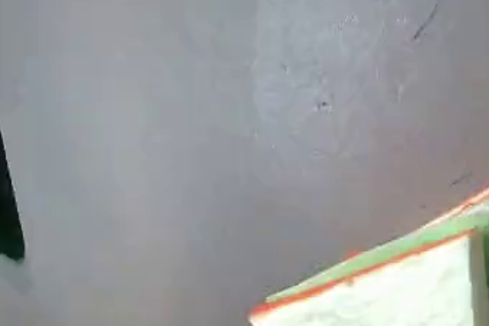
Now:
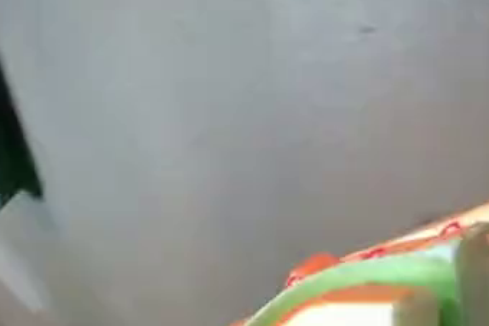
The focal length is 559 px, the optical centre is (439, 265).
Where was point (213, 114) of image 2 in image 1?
[199, 171]
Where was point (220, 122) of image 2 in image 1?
[205, 178]
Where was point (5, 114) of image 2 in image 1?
out of view
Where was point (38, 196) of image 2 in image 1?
[17, 258]
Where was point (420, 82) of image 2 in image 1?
[361, 138]
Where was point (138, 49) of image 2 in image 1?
[137, 124]
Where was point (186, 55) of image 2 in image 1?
[179, 127]
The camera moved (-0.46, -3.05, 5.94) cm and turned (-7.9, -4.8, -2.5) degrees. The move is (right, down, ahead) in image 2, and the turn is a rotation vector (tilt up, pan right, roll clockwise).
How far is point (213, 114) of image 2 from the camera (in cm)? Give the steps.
In image 1: (199, 171)
Lens distortion: small
Corrected for the turn = (199, 171) rotated by (7.9, 4.8, 2.5) degrees = (252, 84)
Shift in x = 252 − 213 = 39 px
Pixels from centre = 252 − 439 = -187 px
Depth = (focal length × move right − pixels from centre × move ahead) ÷ shift = (559 × (-0.46) − (-187) × 5.94) ÷ 39 = (-257.14 − (-1110.78)) ÷ 39 = 853.64 ÷ 39 = 21.9 cm
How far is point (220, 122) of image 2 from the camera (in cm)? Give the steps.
In image 1: (205, 178)
Lens distortion: small
Corrected for the turn = (205, 178) rotated by (7.9, 4.8, 2.5) degrees = (257, 92)
Shift in x = 257 − 220 = 37 px
Pixels from centre = 257 − 439 = -182 px
Depth = (focal length × move right − pixels from centre × move ahead) ÷ shift = (559 × (-0.46) − (-182) × 5.94) ÷ 37 = (-257.14 − (-1081.08)) ÷ 37 = 823.94 ÷ 37 = 22.3 cm
